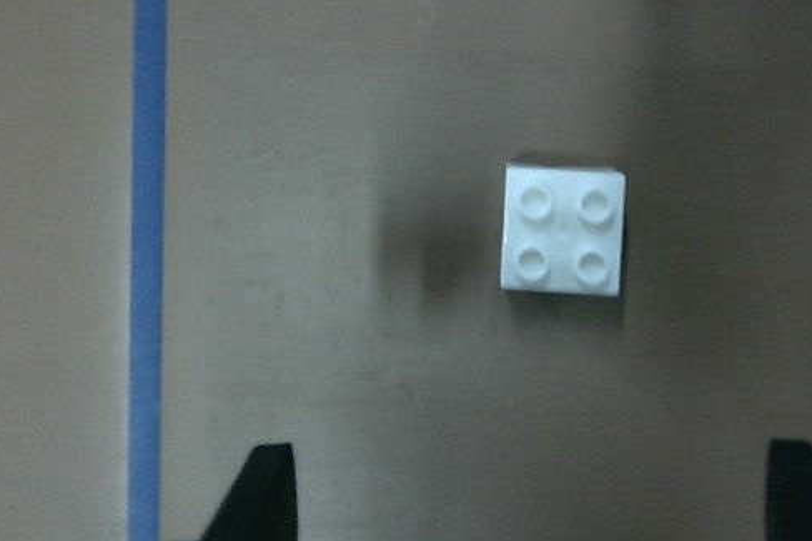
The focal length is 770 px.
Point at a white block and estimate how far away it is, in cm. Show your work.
Position in the image: (561, 245)
Edge pixels: (559, 292), (566, 168)
Apparent size = √((566 - 559)² + (292 - 168)²) = 124 px
True size ≈ 3.4 cm
Distance from the camera = focal length · true size / apparent size = 770 · 3.4 / 124 = 21.1 cm
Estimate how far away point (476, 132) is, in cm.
22.2
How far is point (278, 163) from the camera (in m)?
0.23
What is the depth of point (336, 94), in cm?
22.3
